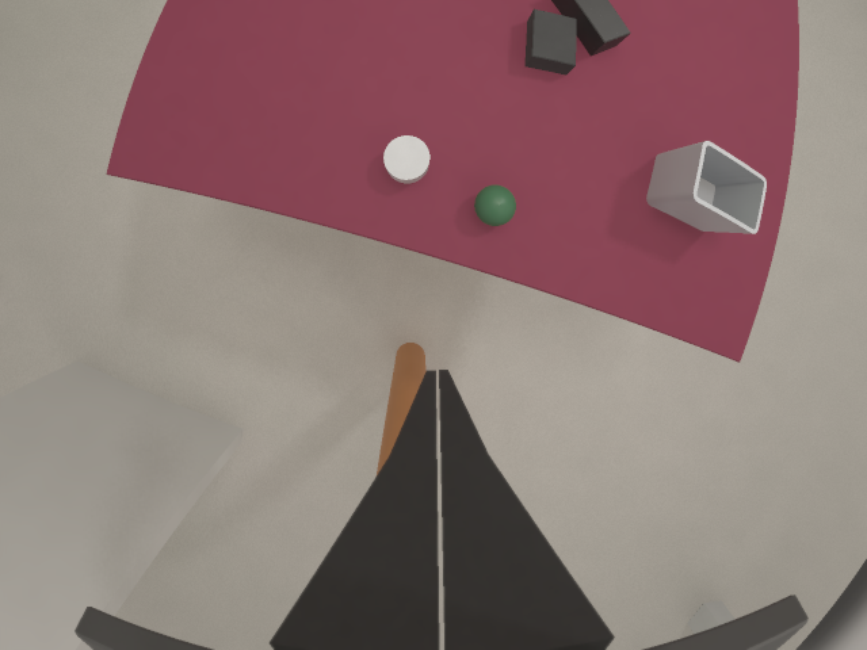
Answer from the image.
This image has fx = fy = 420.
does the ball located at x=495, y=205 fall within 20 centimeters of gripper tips no
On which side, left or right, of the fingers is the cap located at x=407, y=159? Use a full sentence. The side of the gripper that the cap located at x=407, y=159 is on is the left.
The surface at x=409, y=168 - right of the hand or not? no
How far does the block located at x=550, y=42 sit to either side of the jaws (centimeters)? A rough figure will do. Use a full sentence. The left/right displacement of the block located at x=550, y=42 relative to the tool tip is 12 centimeters to the right.
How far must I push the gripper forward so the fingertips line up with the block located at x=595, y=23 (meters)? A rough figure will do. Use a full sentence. The forward offset of the block located at x=595, y=23 from the gripper's fingertips along the gripper's axis is 0.32 meters.
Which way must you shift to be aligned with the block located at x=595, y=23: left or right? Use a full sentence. The lateral correction needed for the block located at x=595, y=23 is to the right.
